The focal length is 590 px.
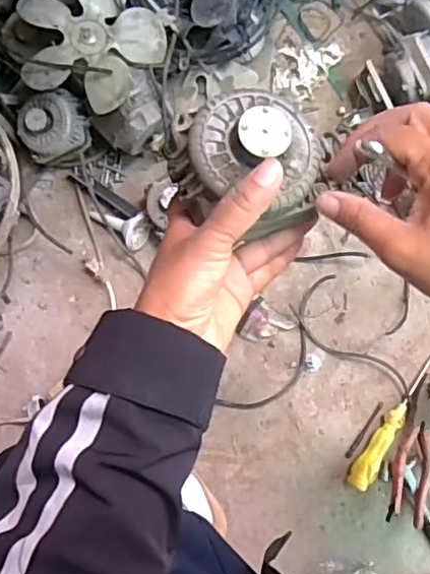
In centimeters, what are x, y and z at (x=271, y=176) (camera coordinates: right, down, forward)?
(3.2, -6.1, 32.9)

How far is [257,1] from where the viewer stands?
81.4cm

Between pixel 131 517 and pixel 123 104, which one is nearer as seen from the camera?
pixel 131 517

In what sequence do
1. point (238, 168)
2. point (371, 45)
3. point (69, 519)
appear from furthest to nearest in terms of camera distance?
point (371, 45) > point (238, 168) > point (69, 519)

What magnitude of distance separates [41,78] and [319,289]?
17.61 inches

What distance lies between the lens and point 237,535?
2.493ft

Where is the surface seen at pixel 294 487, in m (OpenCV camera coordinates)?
(0.104, 0.264, 0.767)

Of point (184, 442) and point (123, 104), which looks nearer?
point (184, 442)

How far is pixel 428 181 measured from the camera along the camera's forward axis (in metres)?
0.32

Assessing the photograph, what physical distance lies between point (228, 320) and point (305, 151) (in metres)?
0.11

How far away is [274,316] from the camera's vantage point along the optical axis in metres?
0.81

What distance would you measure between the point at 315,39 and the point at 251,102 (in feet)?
1.86

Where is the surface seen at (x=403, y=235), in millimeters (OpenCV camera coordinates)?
(103, -28, 321)

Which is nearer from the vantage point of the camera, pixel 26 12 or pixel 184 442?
pixel 184 442

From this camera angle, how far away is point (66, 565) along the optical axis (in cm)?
29.2

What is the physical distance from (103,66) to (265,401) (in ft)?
1.57

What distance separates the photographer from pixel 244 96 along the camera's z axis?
361 millimetres

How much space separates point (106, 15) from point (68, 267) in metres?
0.33

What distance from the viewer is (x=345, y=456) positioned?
2.532ft

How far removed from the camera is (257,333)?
80.3 cm

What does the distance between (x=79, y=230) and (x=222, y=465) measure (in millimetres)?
381

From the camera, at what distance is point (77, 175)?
845mm

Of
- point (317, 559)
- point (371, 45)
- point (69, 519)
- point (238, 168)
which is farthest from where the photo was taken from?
point (371, 45)
